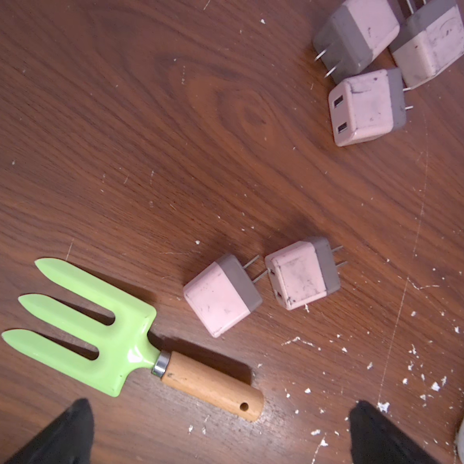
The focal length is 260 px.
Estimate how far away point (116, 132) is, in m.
0.188
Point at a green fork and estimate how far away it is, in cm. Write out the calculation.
Pixel: (127, 352)
Edge pixels: (21, 296), (259, 415)
Apparent size = sqrt((259 - 21)^2 + (415 - 296)^2) = 266 px
Actual size ≈ 19.0 cm
Distance = focal length * actual size / apparent size = 260 * 19.0 / 266 = 18.6 cm
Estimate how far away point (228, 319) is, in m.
0.190
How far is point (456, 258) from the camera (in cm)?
25.5
